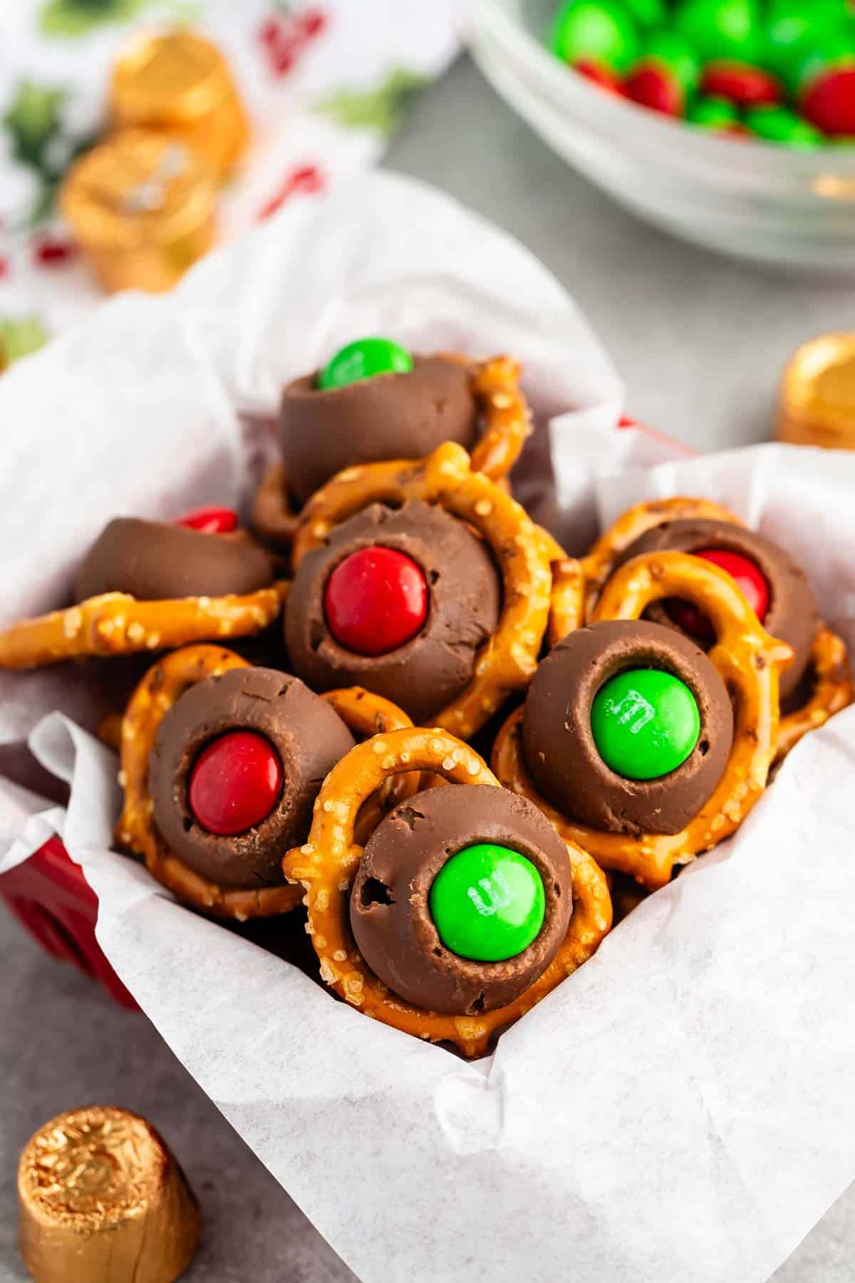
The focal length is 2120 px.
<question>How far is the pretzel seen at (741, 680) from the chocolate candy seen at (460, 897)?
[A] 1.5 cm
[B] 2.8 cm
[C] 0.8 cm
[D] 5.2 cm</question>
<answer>[D]</answer>
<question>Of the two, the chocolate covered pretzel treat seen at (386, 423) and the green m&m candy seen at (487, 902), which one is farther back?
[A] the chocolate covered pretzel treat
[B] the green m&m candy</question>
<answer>[A]</answer>
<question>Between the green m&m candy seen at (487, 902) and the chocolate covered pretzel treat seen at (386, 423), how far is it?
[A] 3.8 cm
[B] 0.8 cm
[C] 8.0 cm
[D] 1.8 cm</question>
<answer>[C]</answer>
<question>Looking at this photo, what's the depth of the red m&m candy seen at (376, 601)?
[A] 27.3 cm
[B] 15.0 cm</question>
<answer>[A]</answer>
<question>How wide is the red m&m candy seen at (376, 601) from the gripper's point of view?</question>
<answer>1.4 cm</answer>
